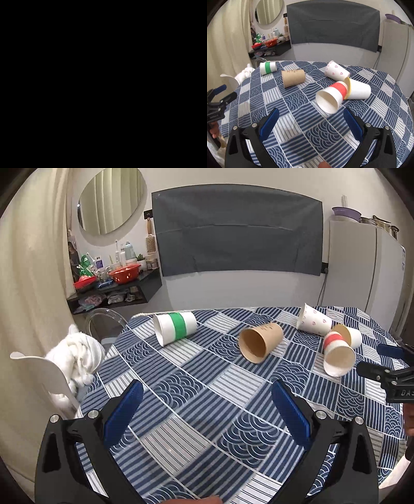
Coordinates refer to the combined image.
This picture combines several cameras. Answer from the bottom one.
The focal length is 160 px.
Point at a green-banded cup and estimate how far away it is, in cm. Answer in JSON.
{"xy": [174, 328], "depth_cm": 34.3}
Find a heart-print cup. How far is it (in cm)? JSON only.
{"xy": [314, 322], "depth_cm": 33.3}
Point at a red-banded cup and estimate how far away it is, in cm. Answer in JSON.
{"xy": [337, 355], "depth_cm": 23.5}
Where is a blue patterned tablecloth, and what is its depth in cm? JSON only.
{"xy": [197, 416], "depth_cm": 21.9}
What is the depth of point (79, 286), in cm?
72.6
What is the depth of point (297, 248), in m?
0.83
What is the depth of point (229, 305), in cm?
110.3
